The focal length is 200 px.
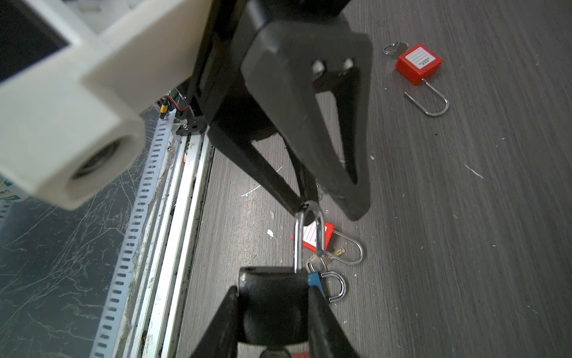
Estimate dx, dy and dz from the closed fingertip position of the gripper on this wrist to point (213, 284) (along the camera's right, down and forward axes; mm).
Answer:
(-83, 87, 191)

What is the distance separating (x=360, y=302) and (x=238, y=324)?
20.4 centimetres

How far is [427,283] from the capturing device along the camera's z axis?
0.226 metres

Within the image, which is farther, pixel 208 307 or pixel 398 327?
pixel 208 307

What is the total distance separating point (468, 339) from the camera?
0.203 metres

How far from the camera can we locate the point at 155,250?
323 mm

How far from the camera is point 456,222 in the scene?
0.781 feet

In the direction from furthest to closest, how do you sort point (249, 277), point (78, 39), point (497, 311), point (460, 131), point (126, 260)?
point (126, 260), point (460, 131), point (497, 311), point (249, 277), point (78, 39)

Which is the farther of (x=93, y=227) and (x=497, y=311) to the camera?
(x=93, y=227)

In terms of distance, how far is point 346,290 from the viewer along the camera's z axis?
243mm

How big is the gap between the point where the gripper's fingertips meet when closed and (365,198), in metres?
0.063

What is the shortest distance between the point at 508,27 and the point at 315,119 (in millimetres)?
451

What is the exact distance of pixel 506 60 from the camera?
11.28 inches

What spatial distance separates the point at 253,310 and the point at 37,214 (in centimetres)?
57.9

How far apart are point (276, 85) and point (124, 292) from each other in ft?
1.259

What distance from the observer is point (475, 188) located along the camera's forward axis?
24.5cm

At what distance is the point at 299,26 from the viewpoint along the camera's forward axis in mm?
68

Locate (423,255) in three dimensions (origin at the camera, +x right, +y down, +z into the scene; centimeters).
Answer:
(17.8, 8.2, 23.5)

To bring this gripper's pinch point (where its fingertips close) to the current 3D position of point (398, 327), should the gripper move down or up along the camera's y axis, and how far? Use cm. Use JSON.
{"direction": "down", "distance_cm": 10.0}

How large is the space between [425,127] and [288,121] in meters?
0.300

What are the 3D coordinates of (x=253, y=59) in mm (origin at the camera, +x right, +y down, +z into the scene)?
(-7, -39, 69)

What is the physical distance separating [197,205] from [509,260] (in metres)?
0.402

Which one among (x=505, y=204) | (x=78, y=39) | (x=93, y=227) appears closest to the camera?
(x=78, y=39)

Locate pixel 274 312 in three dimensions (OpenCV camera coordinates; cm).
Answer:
(0.1, 5.2, 8.6)

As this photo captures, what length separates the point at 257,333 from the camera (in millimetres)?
85

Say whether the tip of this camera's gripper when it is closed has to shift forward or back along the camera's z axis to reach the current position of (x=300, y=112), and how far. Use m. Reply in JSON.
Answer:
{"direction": "back", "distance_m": 0.022}

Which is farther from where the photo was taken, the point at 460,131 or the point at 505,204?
the point at 460,131
